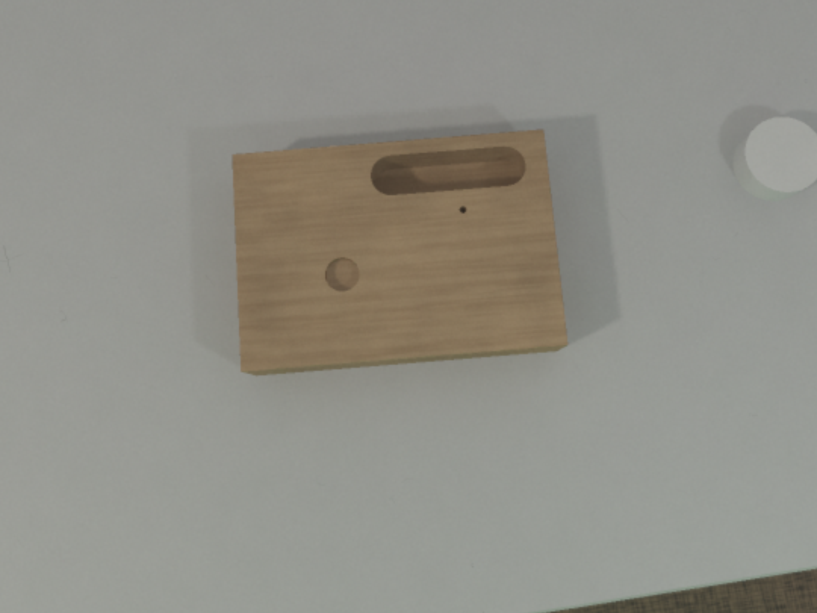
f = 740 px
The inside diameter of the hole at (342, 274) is 1.9 centimetres.
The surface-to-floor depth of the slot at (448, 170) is 2.3 centimetres.
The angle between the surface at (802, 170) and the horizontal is 0 deg.
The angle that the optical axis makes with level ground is 81 deg.
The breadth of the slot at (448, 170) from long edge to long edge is 2.3 centimetres.
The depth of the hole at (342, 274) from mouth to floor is 0.5 centimetres.
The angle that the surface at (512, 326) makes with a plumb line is 90 deg.
